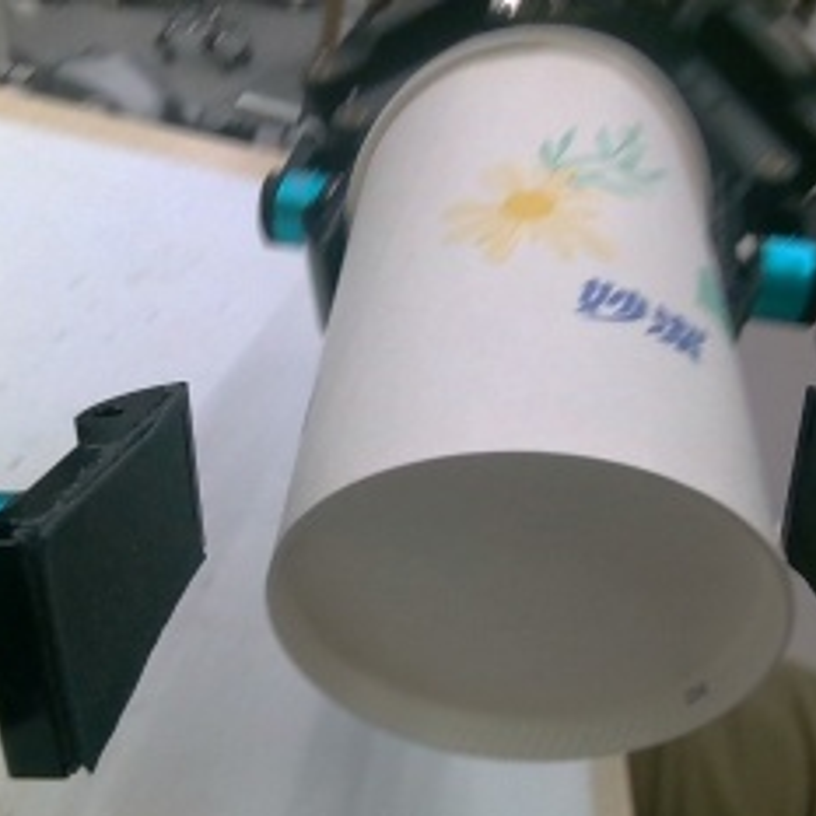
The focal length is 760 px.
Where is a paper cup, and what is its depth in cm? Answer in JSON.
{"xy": [530, 586], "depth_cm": 9.1}
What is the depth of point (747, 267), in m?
0.138
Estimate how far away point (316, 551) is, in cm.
9.0
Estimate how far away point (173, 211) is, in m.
0.444
